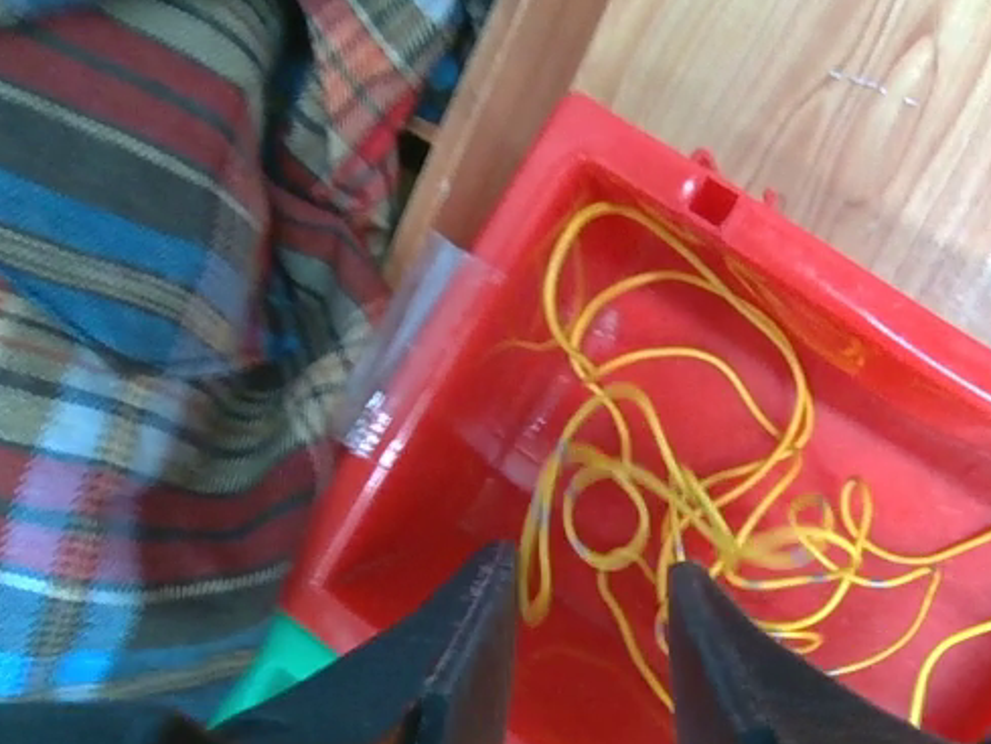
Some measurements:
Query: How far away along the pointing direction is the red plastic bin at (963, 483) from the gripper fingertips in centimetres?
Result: 5.9
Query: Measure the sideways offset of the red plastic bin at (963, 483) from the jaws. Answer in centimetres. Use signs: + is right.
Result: 9.4
